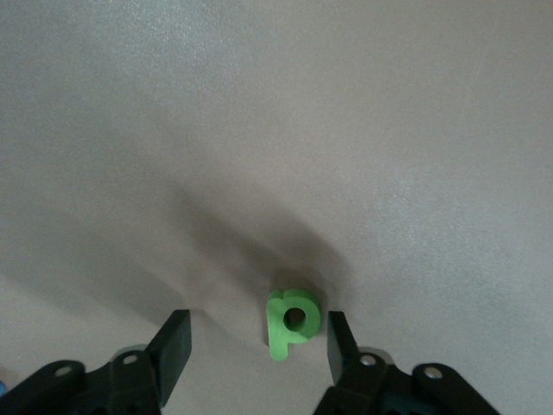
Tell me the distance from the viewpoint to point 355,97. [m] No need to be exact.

0.14 metres

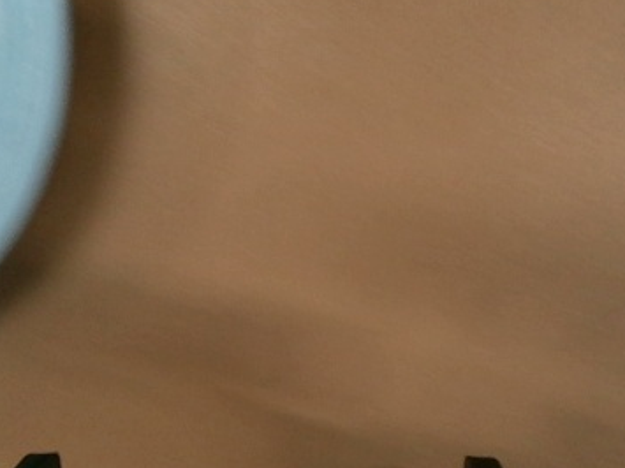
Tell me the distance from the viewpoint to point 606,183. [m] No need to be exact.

0.20 metres

